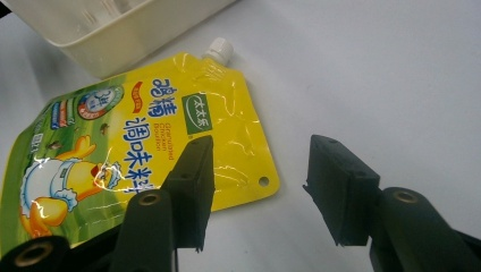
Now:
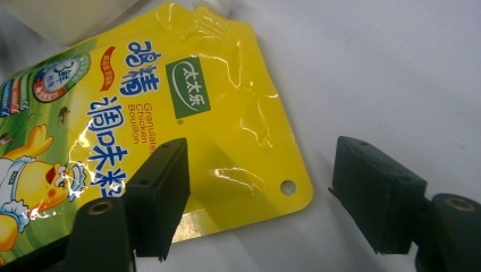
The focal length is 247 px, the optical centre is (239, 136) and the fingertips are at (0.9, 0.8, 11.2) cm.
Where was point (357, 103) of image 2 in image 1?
[311, 128]
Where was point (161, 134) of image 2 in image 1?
[177, 144]
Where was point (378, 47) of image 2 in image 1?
[327, 92]
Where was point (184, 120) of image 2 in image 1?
[193, 136]
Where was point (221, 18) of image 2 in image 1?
[221, 67]
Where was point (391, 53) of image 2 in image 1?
[335, 96]
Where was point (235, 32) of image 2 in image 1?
[231, 77]
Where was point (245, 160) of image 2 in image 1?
[235, 163]
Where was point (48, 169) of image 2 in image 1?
[92, 167]
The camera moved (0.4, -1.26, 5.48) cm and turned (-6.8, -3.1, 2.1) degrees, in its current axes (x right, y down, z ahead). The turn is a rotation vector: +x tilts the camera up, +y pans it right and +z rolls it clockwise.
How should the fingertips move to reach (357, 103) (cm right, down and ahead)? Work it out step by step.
In image 1: (311, 128)
Lens distortion: small
Without the rotation = (311, 128) rotated by (6.8, 3.1, -2.1) degrees = (326, 95)
Shift in x = 326 - 357 = -31 px
Pixels from centre = 326 - 239 = 87 px
Depth = (focal length × move right - pixels from centre × move ahead) / shift = (247 × 0.4 - 87 × 5.48) / (-31) = (98.8 - 476.76) / (-31) = -377.96 / (-31) = 12.2 cm
Right of the camera = (x - centre x) × depth / focal length = (357 - 239) × 12.2 / 247 = 5.8 cm
Down from the camera = (y - centre y) × depth / focal length = (103 - 136) × 12.2 / 247 = -1.6 cm
Offset = (right, down, depth) - fingertips = (5.8, -1.6, 12.2) - (0.9, 0.8, 11.2) = (4.9, -2.4, 1.0) cm
Between the fingers? no
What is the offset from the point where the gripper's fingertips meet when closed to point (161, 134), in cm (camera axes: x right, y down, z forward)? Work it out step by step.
In image 1: (177, 144)
Lens distortion: small
Without the rotation = (177, 144) rotated by (6.8, 3.1, -2.1) degrees = (191, 117)
Shift in x = 191 - 161 = 30 px
Pixels from centre = 191 - 239 = -48 px
Depth = (focal length × move right - pixels from centre × move ahead) / shift = (247 × 0.4 - (-48) × 5.48) / 30 = (98.8 - (-263.04)) / 30 = 361.84 / 30 = 12.1 cm
Right of the camera = (x - centre x) × depth / focal length = (161 - 239) × 12.1 / 247 = -3.8 cm
Down from the camera = (y - centre y) × depth / focal length = (134 - 136) × 12.1 / 247 = -0.1 cm
Offset = (right, down, depth) - fingertips = (-3.8, -0.1, 12.1) - (0.9, 0.8, 11.2) = (-4.7, -0.9, 0.9) cm
Between the fingers? maybe
